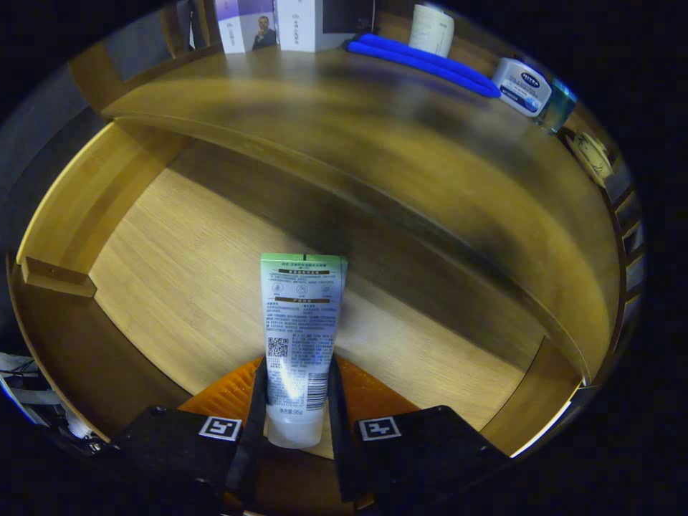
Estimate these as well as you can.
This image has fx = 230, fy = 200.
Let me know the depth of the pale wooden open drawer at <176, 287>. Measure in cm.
15.5 centimeters
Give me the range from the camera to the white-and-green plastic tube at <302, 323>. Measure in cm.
10.7 centimeters
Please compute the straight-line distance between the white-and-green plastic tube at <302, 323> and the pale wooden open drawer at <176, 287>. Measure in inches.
5.0 inches
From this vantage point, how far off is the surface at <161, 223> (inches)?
6.6 inches
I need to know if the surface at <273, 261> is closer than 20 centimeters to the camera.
yes
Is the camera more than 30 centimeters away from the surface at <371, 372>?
no
